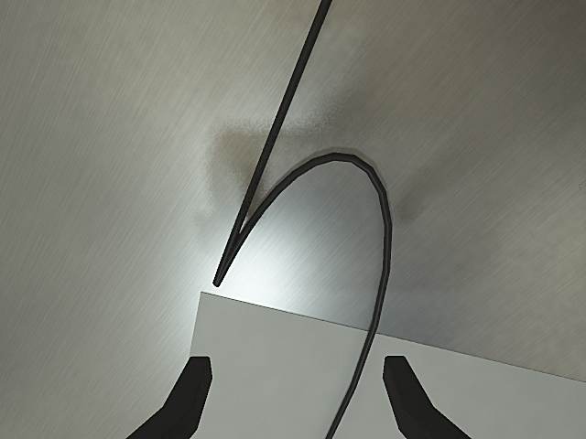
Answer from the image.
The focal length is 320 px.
> Up or down in the image to point at point (x=130, y=130)?
It has to go up to point at point (x=130, y=130).
> How far must you still advance to be level with point (x=130, y=130)? Round it.
About 5 centimetres, forward only.
> need to line the fingers up with point (x=91, y=352), which way, left or right?
Left, as far as I can tell.
> Give the lateral move that would center the gripper on point (x=433, y=52). Round it.
5 centimetres to the right, more or less.
